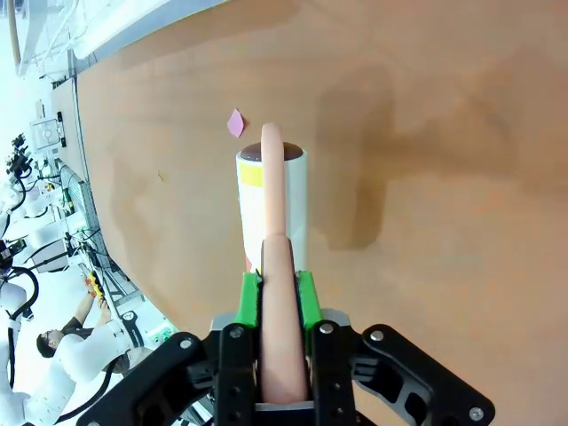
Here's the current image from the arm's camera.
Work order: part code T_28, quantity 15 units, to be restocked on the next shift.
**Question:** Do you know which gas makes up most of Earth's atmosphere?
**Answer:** Nitrogen

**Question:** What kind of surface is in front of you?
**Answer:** It is a plain, flat, brownish-tan surface, like a tabletop.

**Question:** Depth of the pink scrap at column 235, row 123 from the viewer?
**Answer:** 30.9 centimeters

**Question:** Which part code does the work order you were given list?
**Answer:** The work order lists part code T_28.

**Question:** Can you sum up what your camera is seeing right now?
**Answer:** My gripper holds a long, smooth, tan object in front of a white cylinder with a dark top on a brown surface, with a small pink piece nearby and robotic equipment and a person off to the left.

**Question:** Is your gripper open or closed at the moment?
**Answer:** Closed on a tan object

